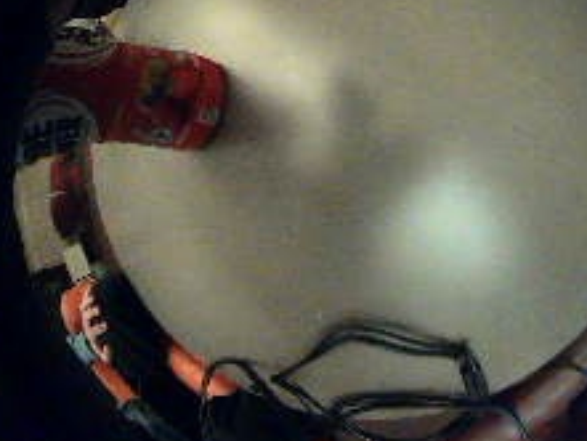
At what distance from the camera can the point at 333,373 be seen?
226mm

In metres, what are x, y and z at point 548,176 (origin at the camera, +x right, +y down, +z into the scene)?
(0.241, -0.045, 0.082)

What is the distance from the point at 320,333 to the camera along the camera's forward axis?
22.2cm

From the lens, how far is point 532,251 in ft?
0.332

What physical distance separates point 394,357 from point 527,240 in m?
0.202

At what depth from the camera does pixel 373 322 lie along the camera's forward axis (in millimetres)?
191

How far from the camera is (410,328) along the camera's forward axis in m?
0.173

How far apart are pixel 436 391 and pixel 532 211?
0.266 m

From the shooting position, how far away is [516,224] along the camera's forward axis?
0.109 meters

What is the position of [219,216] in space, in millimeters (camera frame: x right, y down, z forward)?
(-91, -4, 254)

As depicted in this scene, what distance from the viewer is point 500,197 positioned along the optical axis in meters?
0.115

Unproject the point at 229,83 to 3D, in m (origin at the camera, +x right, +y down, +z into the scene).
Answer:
(-0.096, -0.160, 0.229)

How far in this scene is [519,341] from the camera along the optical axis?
112 millimetres

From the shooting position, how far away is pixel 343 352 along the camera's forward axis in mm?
212

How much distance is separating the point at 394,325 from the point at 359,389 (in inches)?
4.87
